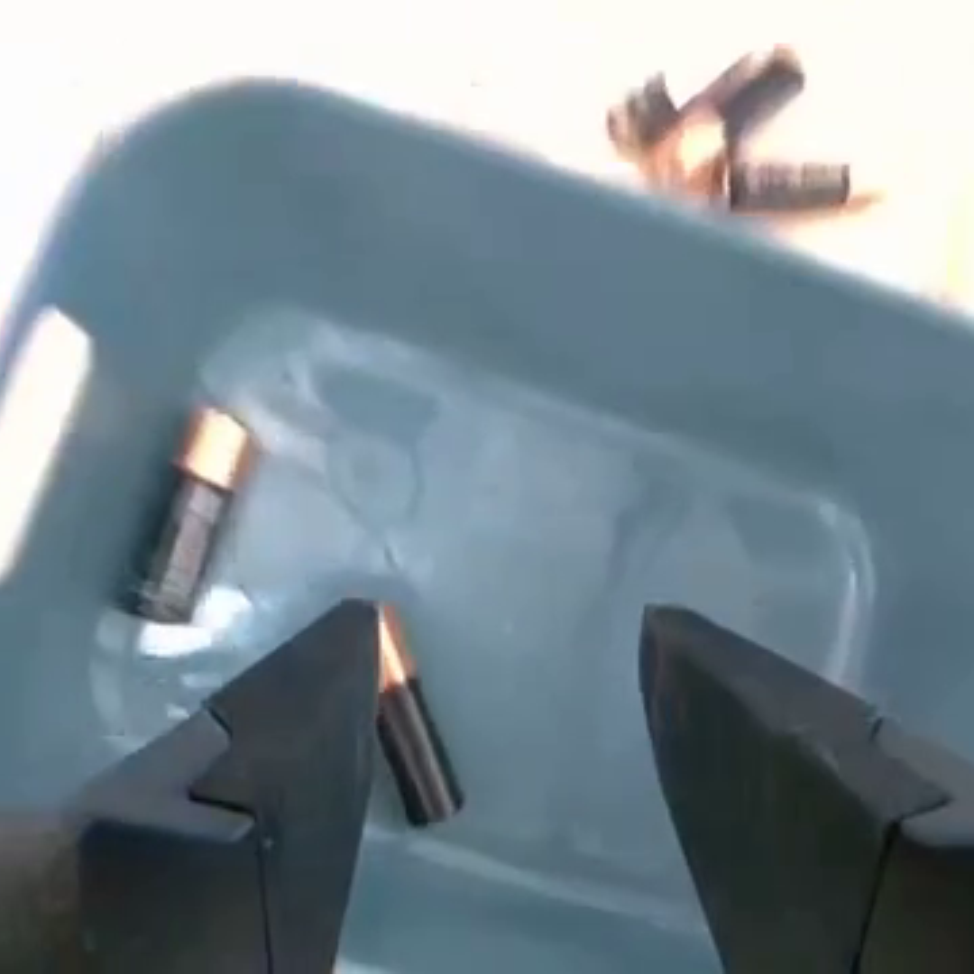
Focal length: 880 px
I'm trying to figure out the layout here. Is the dark cylindrical battery located at (767, 188) on the left or the right of the dark copper-tipped battery located at (166, 569) in the photo?
Options: left | right
Answer: right
Vertical direction only, in the image: which way is the dark copper-tipped battery located at (166, 569) from the dark cylindrical battery located at (767, 188), up or down?
Options: down | up
Answer: down
Does 50 mm of forward motion overshoot the dark copper-tipped battery located at (166, 569), in terms of where the gripper's fingertips end up?
Options: Yes | No
Answer: No
